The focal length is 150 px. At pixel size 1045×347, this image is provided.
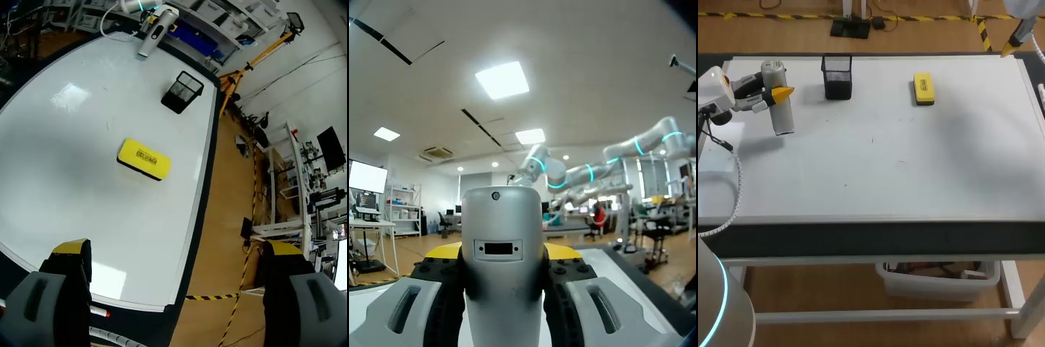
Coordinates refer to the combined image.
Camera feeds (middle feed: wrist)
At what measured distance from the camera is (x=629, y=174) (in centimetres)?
465.9

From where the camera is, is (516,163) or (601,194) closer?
(601,194)

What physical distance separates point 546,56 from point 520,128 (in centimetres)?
182.9

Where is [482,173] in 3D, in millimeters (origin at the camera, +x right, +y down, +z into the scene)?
(-1574, -17, 5892)

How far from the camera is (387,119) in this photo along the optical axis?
204.6 centimetres

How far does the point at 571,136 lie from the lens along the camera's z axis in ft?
11.88

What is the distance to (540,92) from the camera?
2.16 metres

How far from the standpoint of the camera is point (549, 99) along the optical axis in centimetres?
232.5

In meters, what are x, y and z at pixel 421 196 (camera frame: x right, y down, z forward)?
(-3.517, 0.787, 4.497)

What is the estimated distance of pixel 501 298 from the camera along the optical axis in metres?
0.07

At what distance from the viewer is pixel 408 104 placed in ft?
6.17

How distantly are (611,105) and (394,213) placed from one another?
585.8 cm

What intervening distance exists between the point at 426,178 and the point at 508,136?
3590mm

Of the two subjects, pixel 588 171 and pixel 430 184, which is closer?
pixel 588 171

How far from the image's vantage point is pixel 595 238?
3695mm

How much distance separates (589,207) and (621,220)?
10.294 ft

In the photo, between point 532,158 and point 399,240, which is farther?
point 399,240
